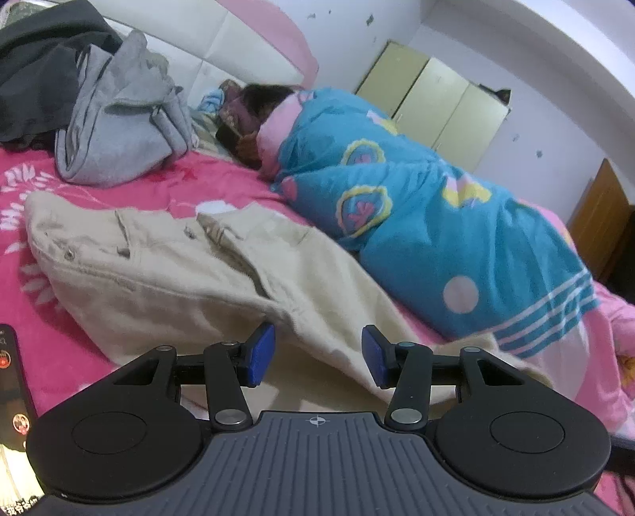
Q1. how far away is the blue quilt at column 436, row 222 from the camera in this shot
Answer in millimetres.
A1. 484 mm

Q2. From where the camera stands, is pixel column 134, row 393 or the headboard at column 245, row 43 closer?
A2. pixel column 134, row 393

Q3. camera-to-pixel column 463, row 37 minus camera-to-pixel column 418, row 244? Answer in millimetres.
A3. 1609 mm

